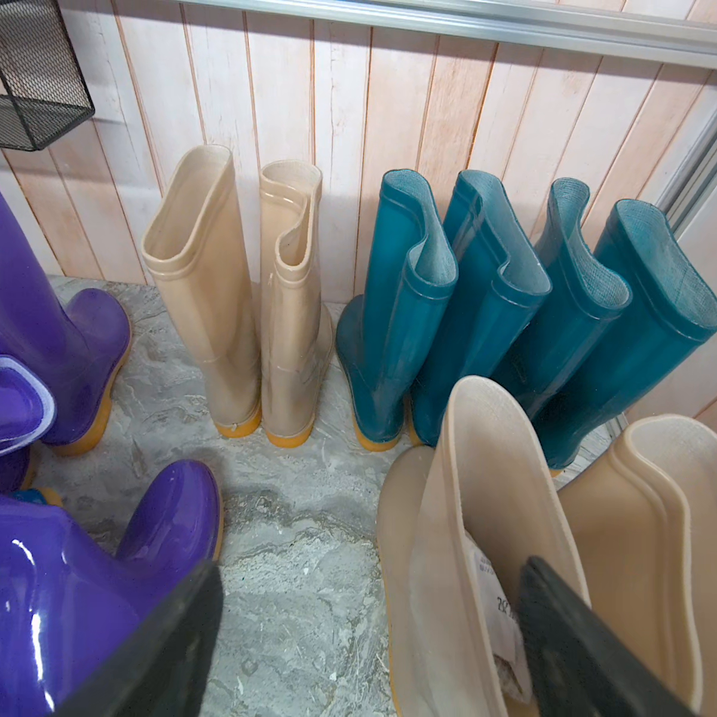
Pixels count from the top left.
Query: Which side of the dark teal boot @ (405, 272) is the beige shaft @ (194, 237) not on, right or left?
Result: Right.
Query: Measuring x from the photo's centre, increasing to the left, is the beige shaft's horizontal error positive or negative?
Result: Positive.
